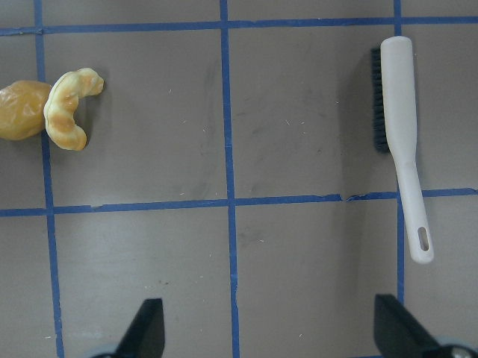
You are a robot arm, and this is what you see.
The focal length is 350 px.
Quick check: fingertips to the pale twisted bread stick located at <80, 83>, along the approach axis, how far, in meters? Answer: Roughly 0.272 m
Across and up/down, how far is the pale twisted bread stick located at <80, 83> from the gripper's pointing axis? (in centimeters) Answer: 20.8 cm to the left / 14.6 cm up
